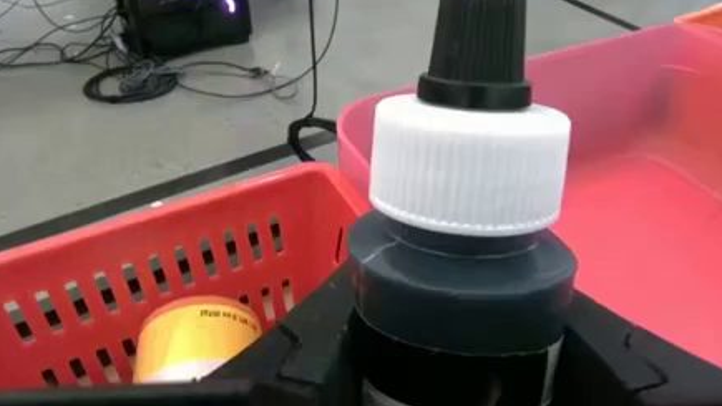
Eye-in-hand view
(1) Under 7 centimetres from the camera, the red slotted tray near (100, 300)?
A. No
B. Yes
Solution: A. No
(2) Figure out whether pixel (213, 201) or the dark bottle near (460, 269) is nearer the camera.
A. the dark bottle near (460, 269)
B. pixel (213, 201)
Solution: A. the dark bottle near (460, 269)
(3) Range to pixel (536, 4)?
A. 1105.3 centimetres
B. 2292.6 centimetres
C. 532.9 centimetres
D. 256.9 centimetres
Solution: D. 256.9 centimetres
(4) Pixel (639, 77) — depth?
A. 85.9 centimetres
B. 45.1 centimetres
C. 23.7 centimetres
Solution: C. 23.7 centimetres
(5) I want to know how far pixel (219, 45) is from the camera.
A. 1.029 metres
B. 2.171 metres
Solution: B. 2.171 metres
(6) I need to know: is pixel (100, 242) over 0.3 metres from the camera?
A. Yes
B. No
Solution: B. No
